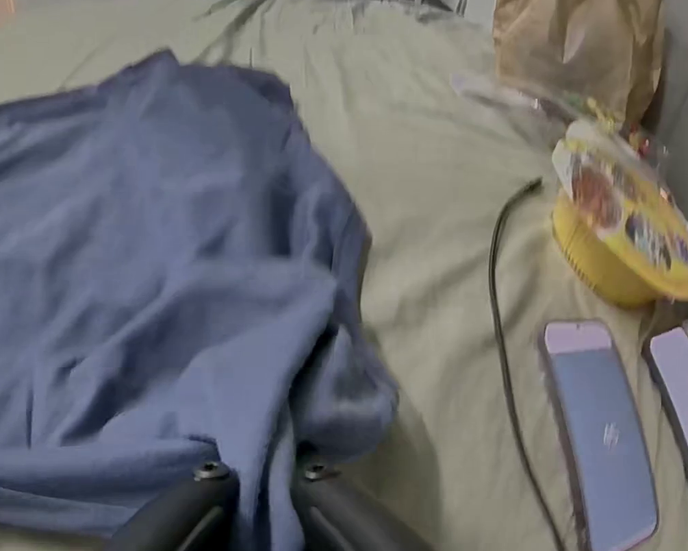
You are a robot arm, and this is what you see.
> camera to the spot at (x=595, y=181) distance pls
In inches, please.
12.2 inches.
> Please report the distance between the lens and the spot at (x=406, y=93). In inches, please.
17.8 inches.
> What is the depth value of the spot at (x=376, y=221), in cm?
29.7 centimeters.
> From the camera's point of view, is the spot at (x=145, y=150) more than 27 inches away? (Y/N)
N.
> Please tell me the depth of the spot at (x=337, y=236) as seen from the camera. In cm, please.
26.0 centimeters.
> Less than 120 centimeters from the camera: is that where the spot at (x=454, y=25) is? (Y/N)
Y.
